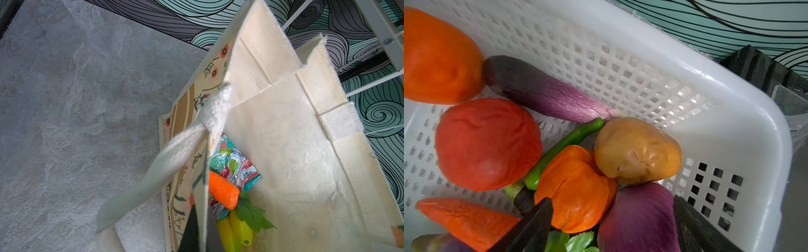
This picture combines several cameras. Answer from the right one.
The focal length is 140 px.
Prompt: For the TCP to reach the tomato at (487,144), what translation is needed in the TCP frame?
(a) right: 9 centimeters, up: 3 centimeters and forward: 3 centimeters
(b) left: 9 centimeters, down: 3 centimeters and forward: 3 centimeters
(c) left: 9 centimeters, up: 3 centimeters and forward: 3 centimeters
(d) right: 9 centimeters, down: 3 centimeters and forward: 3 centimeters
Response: (c)

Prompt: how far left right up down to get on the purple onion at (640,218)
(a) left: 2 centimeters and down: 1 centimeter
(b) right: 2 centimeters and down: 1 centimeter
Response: (b)

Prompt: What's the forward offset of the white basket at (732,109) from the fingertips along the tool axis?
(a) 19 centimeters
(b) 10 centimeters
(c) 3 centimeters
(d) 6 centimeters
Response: (c)

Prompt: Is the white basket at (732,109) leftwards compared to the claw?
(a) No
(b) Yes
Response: (a)

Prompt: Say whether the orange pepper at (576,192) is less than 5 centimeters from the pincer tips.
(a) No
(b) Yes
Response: (b)

